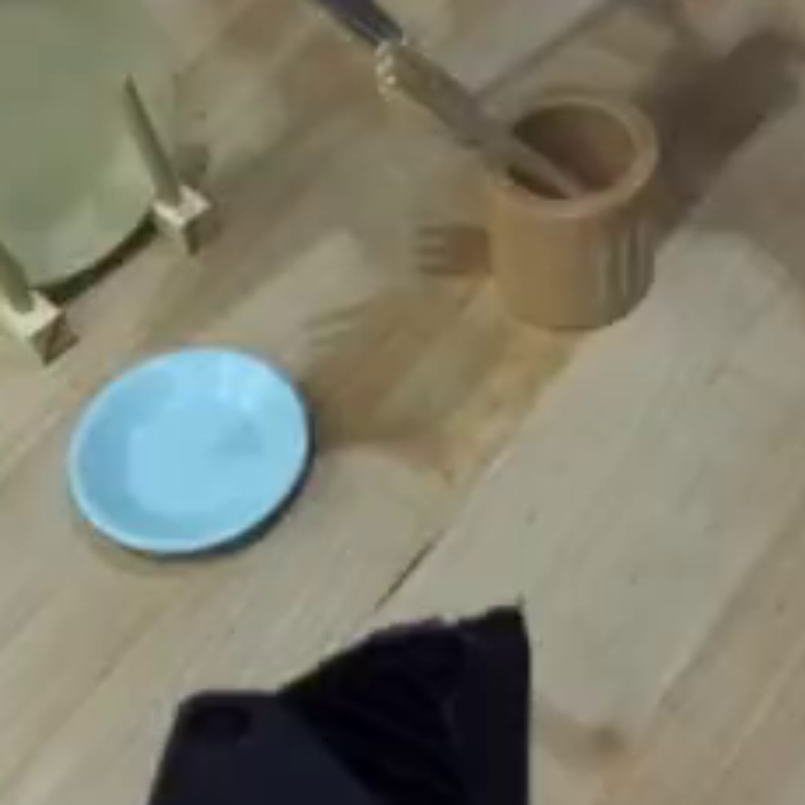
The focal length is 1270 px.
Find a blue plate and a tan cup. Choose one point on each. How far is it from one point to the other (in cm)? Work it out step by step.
Blue plate: at (190, 453), depth ~ 42.9 cm
Tan cup: at (572, 204), depth ~ 41.2 cm
Offset in the image plane ~ 15.0 cm
Depth offset = 42.9 - 41.2 = 1.7 cm
Straight-line distance = sqrt(offset in the image plane**2 + depth offset**2) = sqrt(15.0**2 + 1.7**2) = 15.1 cm
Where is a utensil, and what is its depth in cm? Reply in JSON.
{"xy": [439, 99], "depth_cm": 40.5}
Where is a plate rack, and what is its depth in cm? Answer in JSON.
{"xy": [36, 323], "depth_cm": 44.2}
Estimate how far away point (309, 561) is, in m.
0.411
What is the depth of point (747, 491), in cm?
41.7
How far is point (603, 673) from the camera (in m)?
0.388
